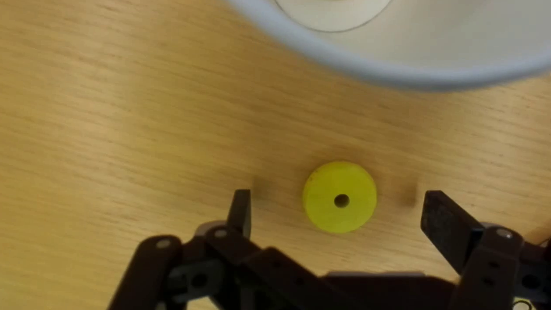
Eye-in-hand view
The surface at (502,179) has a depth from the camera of 16 cm.
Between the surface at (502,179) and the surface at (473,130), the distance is 3 cm.
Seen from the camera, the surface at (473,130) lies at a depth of 16 cm.
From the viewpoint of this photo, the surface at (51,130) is 16 cm away.
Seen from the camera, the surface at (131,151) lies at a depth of 16 cm.
